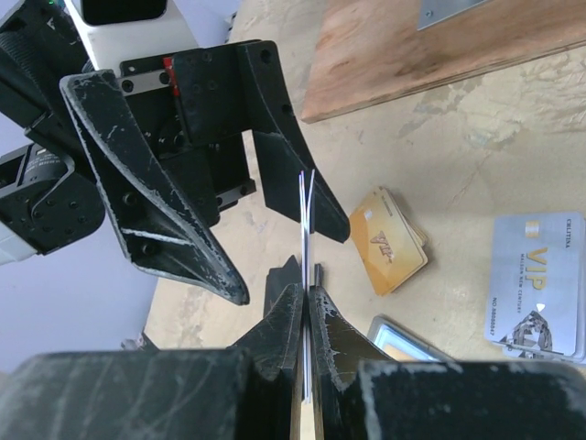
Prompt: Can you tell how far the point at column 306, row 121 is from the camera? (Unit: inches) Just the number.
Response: 20.1

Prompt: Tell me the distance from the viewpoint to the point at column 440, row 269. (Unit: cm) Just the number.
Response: 31.3

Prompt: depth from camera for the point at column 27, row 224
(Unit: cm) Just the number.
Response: 28.6

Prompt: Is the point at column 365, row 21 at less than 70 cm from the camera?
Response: Yes.

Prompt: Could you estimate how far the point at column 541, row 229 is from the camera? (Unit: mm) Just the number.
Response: 246

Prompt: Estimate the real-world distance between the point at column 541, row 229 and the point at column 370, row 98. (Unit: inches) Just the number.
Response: 9.0

